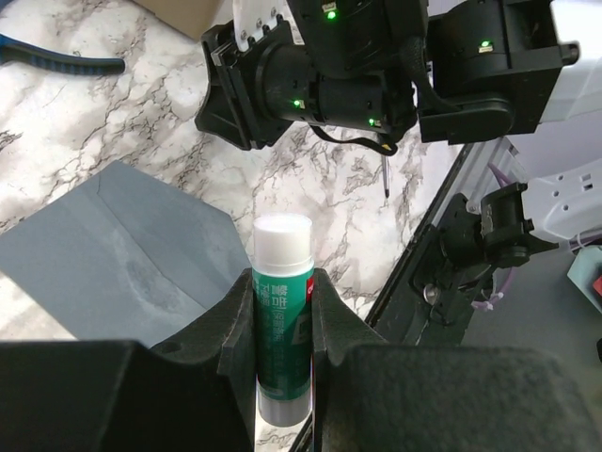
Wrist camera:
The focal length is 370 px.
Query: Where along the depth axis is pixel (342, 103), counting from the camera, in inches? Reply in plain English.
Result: Depth: 10.0 inches.
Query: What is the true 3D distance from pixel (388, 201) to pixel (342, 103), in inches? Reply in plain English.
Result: They're about 11.1 inches apart.
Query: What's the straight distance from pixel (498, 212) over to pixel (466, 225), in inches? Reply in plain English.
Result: Looks like 2.6 inches.
